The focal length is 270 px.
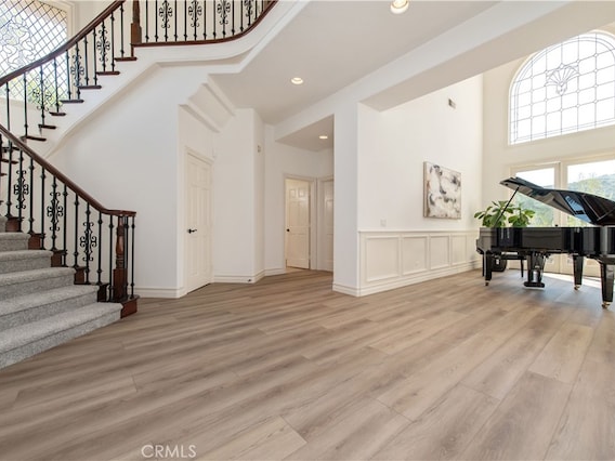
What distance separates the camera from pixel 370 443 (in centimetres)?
114

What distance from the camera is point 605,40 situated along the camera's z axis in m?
4.78

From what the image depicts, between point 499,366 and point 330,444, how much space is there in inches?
52.3

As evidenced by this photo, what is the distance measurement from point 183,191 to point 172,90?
133cm

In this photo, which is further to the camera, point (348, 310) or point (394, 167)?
point (394, 167)

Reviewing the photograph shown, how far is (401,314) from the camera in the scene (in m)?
2.85

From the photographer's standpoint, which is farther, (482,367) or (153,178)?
(153,178)

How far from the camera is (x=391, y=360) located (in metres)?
1.85

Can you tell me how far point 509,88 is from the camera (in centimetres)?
600

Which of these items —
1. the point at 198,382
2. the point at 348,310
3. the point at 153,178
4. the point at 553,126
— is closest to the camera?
the point at 198,382

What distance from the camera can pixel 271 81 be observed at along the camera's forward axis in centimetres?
374

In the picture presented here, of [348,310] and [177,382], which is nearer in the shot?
[177,382]

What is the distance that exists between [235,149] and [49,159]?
2.39 m

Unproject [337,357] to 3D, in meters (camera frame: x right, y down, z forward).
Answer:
(0.21, 0.90, 1.91)

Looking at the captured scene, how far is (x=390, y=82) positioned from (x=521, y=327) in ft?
9.71

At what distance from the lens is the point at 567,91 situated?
5222mm

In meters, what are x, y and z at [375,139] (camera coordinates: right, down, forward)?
(0.99, -1.33, 3.90)

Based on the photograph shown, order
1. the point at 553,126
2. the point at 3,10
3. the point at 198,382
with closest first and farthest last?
the point at 198,382
the point at 3,10
the point at 553,126

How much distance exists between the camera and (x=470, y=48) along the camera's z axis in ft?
8.22

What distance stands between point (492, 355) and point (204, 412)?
192 centimetres

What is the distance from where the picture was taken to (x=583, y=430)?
1175 millimetres

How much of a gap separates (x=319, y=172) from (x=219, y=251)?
111 inches

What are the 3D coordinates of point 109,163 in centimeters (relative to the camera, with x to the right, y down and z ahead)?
(-258, -87, 367)
